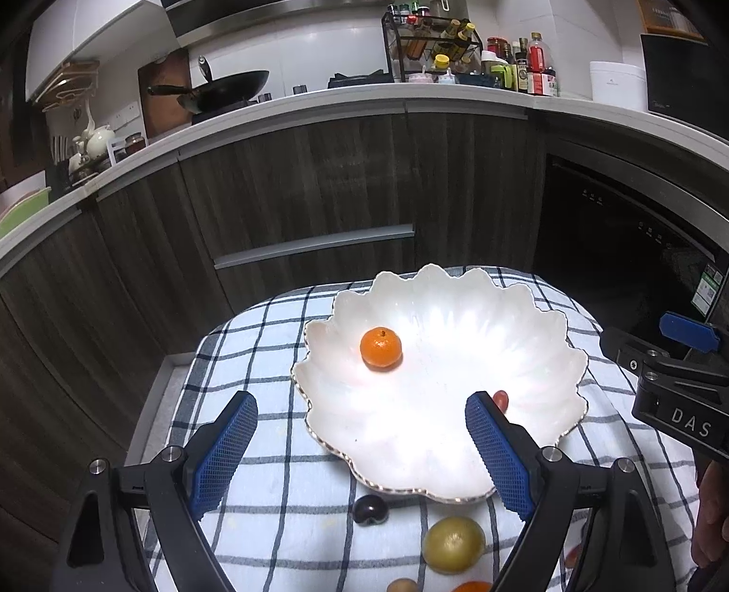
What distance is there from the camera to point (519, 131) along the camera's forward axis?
2.089 ft

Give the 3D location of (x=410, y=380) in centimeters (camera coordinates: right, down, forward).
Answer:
(5.0, 9.1, 30.4)

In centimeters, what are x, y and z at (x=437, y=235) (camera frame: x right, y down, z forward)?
(20.8, -17.5, 81.1)

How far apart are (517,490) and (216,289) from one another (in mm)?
919

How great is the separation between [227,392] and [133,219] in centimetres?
70.8

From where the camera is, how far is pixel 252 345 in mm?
376

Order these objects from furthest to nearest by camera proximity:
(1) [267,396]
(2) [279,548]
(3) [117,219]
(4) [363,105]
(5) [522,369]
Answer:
(3) [117,219], (4) [363,105], (1) [267,396], (5) [522,369], (2) [279,548]

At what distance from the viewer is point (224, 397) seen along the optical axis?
0.305m

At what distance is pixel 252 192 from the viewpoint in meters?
0.682

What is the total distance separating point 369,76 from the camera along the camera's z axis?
0.715m

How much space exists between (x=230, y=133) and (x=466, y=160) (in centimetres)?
60.1

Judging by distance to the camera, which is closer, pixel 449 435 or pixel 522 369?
pixel 449 435

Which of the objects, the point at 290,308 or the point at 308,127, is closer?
the point at 290,308

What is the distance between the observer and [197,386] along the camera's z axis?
0.316 meters

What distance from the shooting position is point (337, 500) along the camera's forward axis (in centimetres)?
20.6

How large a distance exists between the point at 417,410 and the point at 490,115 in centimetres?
73.9

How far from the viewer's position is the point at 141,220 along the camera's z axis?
65.3cm

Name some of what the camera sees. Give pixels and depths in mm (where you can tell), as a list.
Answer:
- small tan fruit [401,590]
- blue-and-white checked cloth [279,525]: 186 mm
- wide white scalloped dish [346,420]: 257 mm
- yellow-green round fruit [454,545]: 135 mm
- mandarin [381,348]: 305 mm
- dark plum-like fruit [370,509]: 182 mm
